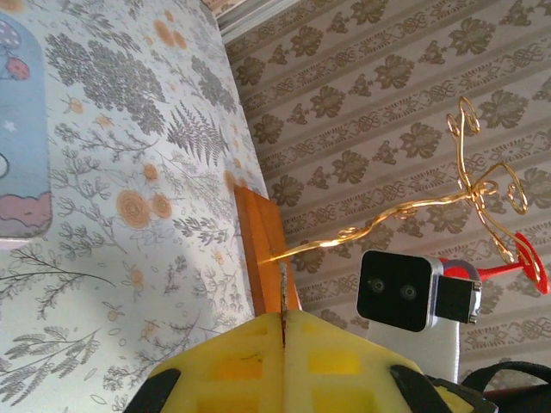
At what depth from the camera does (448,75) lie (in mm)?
590

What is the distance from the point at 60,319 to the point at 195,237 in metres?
0.183

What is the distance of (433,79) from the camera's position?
0.599m

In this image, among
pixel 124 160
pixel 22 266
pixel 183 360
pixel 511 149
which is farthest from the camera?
pixel 511 149

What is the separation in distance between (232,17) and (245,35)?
0.046 metres

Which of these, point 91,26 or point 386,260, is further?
point 91,26

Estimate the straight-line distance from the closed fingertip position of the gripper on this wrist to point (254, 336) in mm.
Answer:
19

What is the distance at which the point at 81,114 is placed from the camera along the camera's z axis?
0.992 feet

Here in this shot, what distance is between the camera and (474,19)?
0.578 m

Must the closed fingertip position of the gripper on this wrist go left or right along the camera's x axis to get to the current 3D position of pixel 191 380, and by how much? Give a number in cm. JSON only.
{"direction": "left", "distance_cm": 1.8}

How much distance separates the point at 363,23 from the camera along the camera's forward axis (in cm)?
65.0

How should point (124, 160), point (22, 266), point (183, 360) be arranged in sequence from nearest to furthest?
point (183, 360), point (22, 266), point (124, 160)

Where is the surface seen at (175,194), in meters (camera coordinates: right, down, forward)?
(-0.120, -0.014, 0.391)

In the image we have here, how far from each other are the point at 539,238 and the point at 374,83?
0.386m

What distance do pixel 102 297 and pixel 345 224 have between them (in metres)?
0.473

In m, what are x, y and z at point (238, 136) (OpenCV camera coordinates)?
(-0.072, -0.129, 0.614)

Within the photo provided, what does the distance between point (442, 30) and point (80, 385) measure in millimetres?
717

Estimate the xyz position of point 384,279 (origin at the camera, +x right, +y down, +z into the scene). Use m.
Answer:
(0.061, 0.042, 0.194)

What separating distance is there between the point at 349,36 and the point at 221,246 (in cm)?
49.5

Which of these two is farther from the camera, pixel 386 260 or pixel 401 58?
pixel 401 58

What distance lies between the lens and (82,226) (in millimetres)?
268

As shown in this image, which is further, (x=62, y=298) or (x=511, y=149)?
(x=511, y=149)

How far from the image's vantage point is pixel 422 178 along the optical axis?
0.601 m

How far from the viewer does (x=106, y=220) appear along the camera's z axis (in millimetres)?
291

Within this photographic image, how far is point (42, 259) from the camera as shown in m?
0.231

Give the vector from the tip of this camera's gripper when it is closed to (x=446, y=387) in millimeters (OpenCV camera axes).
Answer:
(76, 50, 61)

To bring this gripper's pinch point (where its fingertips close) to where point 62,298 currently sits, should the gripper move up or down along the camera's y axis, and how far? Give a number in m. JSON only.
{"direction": "down", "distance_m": 0.030}
